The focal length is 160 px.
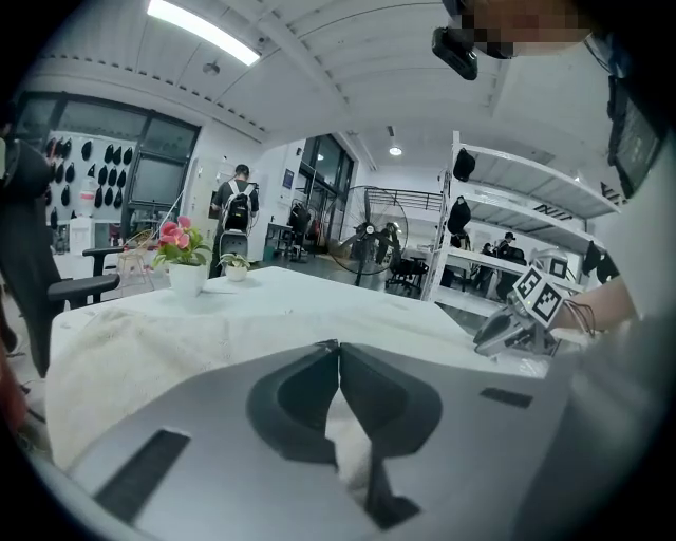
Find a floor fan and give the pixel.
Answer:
[370,242]

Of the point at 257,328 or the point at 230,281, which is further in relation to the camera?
the point at 230,281

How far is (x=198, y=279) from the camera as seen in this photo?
262 mm

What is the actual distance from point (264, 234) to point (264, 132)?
212.0 cm

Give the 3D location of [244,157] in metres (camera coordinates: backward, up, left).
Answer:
(-2.425, 2.066, 1.754)

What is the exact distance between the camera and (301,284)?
0.515 meters

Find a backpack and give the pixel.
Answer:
(235,210)

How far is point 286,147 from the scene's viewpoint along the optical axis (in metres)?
3.158

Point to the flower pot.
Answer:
[181, 269]

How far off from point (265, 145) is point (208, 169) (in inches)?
59.84

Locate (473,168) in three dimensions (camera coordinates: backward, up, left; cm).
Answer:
(-82.8, 70.9, -98.0)

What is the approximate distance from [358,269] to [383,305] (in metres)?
0.990

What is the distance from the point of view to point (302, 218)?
12.492 feet

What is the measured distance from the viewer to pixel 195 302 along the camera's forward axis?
0.798ft

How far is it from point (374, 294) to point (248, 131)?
3597 millimetres

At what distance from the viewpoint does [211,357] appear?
0.481ft

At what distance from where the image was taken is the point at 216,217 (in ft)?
6.602

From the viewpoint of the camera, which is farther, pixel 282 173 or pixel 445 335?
pixel 282 173

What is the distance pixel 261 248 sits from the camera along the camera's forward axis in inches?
111.86

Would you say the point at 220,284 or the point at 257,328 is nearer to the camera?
the point at 257,328
